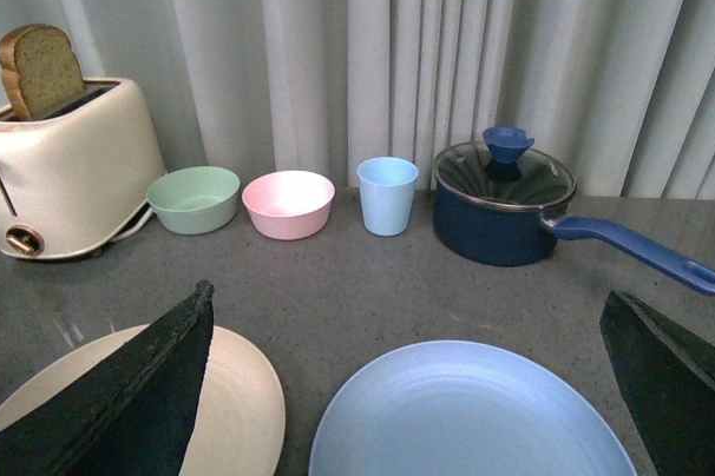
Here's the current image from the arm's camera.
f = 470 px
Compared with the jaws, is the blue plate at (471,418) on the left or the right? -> right
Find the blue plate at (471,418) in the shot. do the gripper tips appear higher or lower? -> higher
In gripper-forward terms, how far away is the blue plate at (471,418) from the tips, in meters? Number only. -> 0.160
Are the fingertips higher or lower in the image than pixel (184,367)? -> higher
